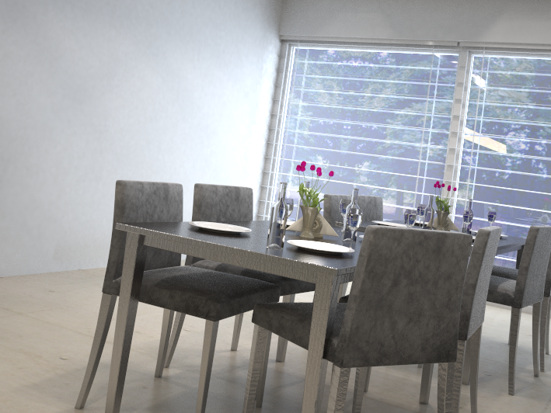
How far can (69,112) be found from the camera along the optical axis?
4.46m

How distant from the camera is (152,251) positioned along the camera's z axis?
2535 millimetres

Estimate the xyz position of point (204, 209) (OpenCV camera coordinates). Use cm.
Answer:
(-30, 1, 292)

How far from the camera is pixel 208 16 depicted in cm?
552

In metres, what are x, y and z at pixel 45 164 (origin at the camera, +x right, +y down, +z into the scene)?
(-1.43, -0.26, 4.36)

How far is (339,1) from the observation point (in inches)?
243

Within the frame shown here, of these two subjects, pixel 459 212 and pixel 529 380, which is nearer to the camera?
pixel 529 380

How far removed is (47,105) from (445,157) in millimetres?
3274

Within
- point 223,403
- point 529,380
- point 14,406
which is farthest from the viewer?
point 529,380

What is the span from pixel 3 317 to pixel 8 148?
1.17 meters

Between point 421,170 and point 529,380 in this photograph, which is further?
point 421,170

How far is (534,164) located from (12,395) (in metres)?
4.37

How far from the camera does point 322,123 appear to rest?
643cm

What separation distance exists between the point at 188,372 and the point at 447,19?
400 centimetres

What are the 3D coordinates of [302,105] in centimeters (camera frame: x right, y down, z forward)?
(26, -97, 654)

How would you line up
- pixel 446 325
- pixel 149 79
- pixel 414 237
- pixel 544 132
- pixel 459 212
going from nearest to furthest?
pixel 414 237 → pixel 446 325 → pixel 149 79 → pixel 544 132 → pixel 459 212

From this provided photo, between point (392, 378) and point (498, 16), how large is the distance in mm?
3507

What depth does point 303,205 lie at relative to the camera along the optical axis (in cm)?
259

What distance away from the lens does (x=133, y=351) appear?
10.2ft

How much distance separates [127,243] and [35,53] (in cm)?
239

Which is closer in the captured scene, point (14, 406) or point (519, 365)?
point (14, 406)

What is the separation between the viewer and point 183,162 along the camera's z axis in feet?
18.2

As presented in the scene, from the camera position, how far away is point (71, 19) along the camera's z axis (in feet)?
14.2
